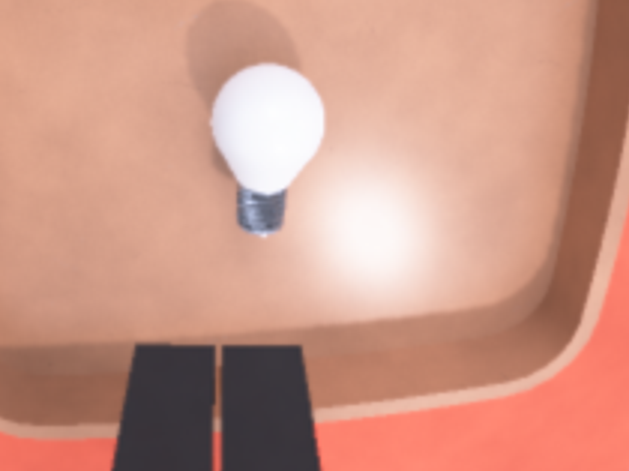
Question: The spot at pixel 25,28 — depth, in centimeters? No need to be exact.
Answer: The camera is 17 centimeters from the spot at pixel 25,28.

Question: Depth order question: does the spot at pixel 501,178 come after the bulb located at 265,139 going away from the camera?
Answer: yes

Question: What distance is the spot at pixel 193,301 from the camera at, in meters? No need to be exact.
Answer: Looks like 0.23 meters.

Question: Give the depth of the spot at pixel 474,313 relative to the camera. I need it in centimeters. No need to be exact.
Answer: Approximately 25 centimeters.

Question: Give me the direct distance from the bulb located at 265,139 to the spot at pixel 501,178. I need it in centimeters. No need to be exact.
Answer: Estimated: 9 centimeters.

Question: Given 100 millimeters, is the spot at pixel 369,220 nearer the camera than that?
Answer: no

